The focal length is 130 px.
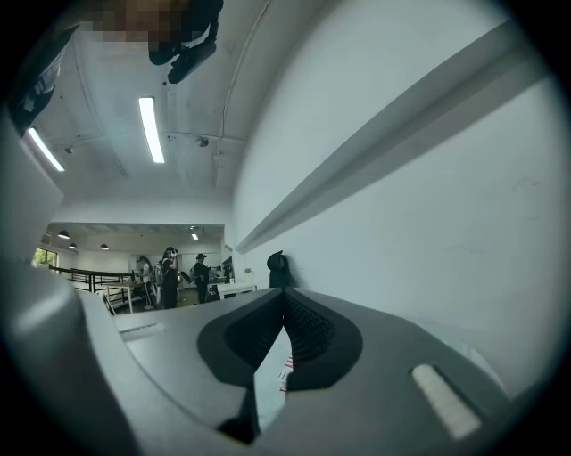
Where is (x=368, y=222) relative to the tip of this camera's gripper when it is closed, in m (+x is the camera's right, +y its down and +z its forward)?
(0.396, -0.067, 0.476)

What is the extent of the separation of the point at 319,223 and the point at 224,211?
2978 millimetres

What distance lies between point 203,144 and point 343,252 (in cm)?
229.4

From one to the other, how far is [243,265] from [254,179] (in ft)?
6.928

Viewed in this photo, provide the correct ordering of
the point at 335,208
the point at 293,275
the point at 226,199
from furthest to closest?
1. the point at 226,199
2. the point at 293,275
3. the point at 335,208

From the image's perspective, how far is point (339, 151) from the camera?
1.805 ft

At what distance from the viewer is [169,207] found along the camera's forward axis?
102.51 inches

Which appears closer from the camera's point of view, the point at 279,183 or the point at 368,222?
the point at 368,222

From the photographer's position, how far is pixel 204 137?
66.46 inches

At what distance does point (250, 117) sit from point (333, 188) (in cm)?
184.7

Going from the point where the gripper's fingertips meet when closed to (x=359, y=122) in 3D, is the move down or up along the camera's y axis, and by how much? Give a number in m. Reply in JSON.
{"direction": "up", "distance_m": 0.463}

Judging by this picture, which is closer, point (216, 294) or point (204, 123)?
point (204, 123)

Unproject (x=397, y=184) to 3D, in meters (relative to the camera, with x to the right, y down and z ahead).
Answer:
(0.466, -0.169, 0.457)

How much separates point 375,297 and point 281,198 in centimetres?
83.9

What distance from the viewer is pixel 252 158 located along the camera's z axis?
66.65 inches

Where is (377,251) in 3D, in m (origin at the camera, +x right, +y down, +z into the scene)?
(0.415, 0.120, 0.535)

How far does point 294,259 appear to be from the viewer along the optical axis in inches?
44.22

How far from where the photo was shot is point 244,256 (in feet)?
9.315

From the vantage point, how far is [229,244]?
304.4 centimetres

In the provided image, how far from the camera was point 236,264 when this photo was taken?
293.7 cm

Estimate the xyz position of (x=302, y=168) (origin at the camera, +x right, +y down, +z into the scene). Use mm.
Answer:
(99, -332, 754)

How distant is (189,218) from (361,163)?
3422 mm

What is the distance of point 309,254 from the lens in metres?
0.960

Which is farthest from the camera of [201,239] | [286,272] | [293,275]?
[201,239]

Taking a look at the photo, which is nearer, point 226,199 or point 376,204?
point 376,204

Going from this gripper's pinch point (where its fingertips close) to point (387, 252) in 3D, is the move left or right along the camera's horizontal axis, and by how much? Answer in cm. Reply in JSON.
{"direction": "right", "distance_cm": 44.6}

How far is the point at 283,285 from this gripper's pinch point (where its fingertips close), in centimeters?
93.6
